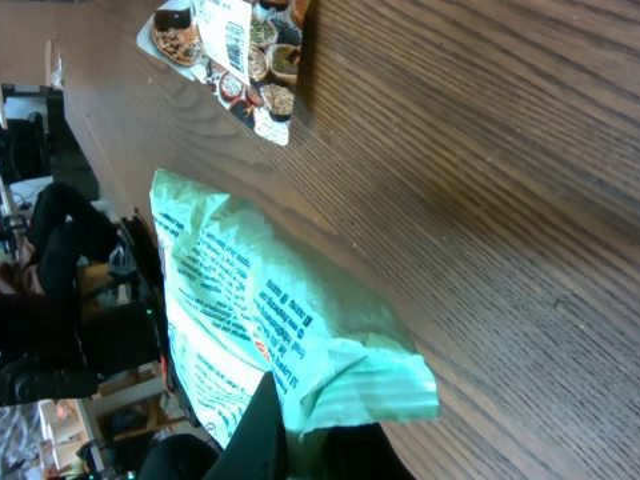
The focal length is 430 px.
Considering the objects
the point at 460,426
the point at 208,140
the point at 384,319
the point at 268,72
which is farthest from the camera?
the point at 208,140

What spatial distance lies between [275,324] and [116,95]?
523 millimetres

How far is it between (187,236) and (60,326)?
0.30 meters

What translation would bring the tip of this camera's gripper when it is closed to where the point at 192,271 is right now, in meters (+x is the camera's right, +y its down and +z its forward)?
(-0.037, -0.025, 0.030)

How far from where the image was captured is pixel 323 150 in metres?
0.23

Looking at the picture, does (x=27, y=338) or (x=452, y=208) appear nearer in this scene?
(x=452, y=208)

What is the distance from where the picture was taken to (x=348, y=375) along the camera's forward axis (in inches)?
2.93

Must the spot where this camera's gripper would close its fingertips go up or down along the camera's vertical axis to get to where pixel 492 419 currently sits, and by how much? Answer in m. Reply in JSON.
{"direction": "down", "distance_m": 0.040}

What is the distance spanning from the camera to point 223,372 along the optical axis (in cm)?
11.9

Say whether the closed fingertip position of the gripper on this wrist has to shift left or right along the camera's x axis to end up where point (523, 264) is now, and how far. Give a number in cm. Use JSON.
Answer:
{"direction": "right", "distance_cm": 7.3}

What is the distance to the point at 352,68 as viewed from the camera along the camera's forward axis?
0.21m

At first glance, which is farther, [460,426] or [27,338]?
[27,338]

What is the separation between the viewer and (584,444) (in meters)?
0.15

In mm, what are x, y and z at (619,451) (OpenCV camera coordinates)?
(99, 70, 140)

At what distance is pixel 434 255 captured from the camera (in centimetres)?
18.7

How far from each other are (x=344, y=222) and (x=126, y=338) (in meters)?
0.28

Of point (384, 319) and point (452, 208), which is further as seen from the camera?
point (452, 208)

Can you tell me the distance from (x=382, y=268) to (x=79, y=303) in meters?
0.32

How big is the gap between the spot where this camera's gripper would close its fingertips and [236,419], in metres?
0.04

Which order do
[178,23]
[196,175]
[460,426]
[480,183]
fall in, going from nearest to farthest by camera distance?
[480,183]
[460,426]
[178,23]
[196,175]

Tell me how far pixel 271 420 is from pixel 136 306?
15.53 inches

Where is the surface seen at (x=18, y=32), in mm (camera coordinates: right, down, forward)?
(-474, -326, 675)

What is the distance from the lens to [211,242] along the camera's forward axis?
0.384 feet

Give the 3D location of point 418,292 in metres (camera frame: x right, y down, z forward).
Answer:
(0.045, 0.024, 0.198)

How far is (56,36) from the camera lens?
28.02 inches

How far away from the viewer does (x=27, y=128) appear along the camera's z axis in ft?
10.17

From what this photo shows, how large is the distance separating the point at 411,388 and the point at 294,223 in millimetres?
197
